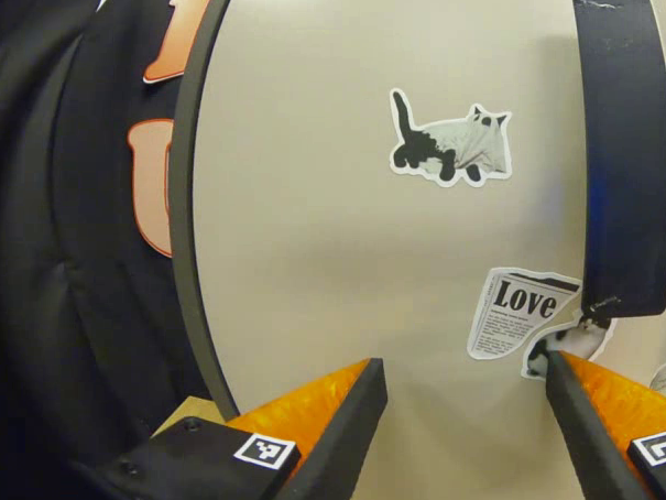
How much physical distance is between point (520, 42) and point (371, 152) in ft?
0.299

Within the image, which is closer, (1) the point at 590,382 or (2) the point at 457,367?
(1) the point at 590,382

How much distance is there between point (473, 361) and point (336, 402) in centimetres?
7.5

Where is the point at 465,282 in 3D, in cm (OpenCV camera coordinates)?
(5.6, 1.7, 14.5)

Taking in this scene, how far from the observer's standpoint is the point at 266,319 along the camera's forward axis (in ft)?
0.551

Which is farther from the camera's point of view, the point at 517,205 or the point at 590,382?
the point at 517,205

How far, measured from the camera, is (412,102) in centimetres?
13.3

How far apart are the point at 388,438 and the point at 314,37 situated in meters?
0.234

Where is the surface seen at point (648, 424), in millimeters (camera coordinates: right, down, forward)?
(81, 65, 60)

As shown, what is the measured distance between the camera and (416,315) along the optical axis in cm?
15.3

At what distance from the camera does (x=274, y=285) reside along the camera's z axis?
0.163 m

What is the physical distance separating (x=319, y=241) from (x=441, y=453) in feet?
0.504

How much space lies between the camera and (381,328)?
15.8 cm

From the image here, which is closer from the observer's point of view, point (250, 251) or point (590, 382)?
point (590, 382)

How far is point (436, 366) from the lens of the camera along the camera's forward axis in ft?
0.514

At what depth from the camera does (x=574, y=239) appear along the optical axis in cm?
13.0

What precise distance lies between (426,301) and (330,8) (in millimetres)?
161

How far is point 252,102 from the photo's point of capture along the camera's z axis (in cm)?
14.8

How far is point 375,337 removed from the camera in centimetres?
15.9

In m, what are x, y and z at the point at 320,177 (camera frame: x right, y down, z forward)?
(-0.006, -0.034, 0.148)

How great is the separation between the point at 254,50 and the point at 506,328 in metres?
0.192
